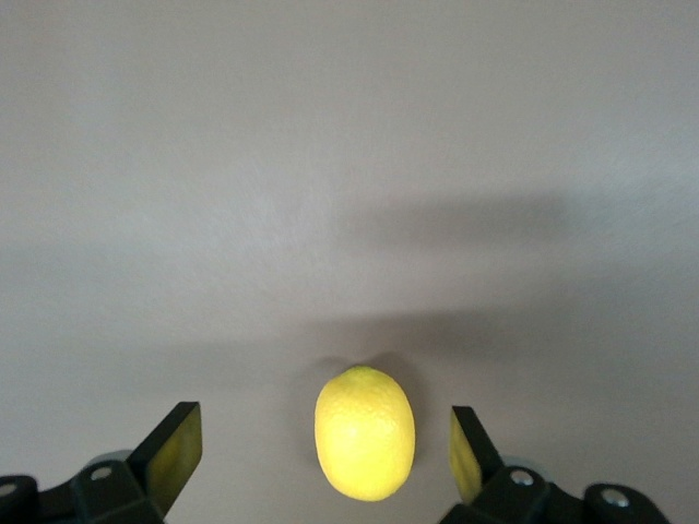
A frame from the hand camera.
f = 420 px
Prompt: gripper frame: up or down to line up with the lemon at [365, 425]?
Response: down

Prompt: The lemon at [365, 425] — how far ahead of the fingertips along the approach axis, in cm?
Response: 6.3 cm

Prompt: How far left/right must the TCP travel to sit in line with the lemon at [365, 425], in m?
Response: right: 0.017 m

